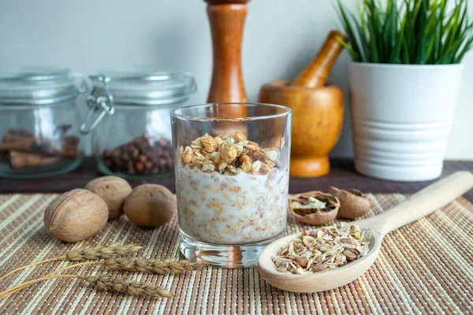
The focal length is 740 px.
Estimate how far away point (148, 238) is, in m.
0.625
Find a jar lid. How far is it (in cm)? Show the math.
Location: (134, 92)
Endpoints: (87, 102), (195, 79)
Size in pixels = √((195 - 87)² + (102 - 79)²) = 110 px
Real size ≈ 11.1 cm
Depth = focal length × real size / size in pixels = 740 × 11.1 / 110 = 74.7 cm
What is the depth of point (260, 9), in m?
0.804
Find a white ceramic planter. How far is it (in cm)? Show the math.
Location: (402, 117)
Endpoints: (389, 179), (413, 65)
Size in pixels = √((413 - 389)² + (179 - 65)²) = 116 px
Real size ≈ 11.6 cm
Depth = focal length × real size / size in pixels = 740 × 11.6 / 116 = 74.0 cm
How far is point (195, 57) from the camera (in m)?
0.818
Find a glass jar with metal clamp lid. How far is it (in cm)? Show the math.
Location: (135, 120)
Endpoints: (116, 175), (151, 72)
Size in pixels = √((151 - 116)² + (175 - 72)²) = 109 px
Real size ≈ 11.1 cm
Depth = focal length × real size / size in pixels = 740 × 11.1 / 109 = 75.4 cm
